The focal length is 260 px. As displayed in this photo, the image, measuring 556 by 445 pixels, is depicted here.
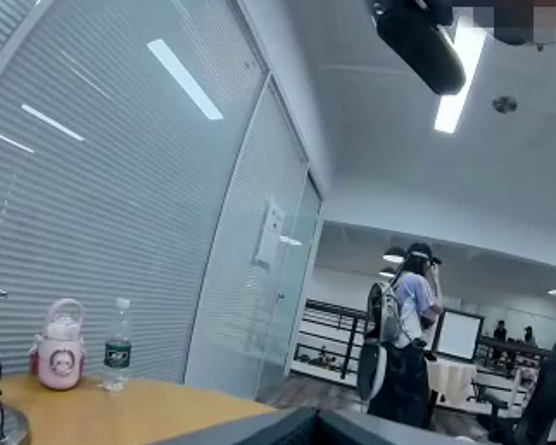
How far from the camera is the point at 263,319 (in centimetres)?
208.4

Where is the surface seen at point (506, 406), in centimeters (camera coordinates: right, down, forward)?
(147.7, 112.1, 100.4)

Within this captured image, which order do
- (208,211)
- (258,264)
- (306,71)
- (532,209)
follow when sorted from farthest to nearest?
(532,209) > (306,71) > (258,264) > (208,211)

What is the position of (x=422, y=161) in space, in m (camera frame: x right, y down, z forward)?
(1.925, -0.914, 3.285)

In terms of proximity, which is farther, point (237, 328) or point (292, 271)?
point (292, 271)

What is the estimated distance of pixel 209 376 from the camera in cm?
140.0

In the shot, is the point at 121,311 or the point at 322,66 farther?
the point at 322,66

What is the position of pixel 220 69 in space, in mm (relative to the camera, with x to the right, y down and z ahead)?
(-284, -737, 1223)

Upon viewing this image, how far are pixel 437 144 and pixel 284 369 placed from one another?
143.59 inches

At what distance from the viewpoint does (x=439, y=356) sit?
6.120ft

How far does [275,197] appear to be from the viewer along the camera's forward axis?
2.016 m

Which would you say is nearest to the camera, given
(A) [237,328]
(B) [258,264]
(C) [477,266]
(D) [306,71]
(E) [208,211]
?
(E) [208,211]

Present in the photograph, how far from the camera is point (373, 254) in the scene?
171.69 inches

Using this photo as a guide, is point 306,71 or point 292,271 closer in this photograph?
point 306,71

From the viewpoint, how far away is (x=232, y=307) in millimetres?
1599

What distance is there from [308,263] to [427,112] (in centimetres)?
237.4

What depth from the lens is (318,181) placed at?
3.003m

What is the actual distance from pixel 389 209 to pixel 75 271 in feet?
10.797

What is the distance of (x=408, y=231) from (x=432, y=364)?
5.905ft

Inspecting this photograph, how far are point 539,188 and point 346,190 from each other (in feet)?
9.112

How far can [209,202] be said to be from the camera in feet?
4.279

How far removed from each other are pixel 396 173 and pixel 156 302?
10.813ft

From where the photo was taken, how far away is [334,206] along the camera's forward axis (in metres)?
3.487
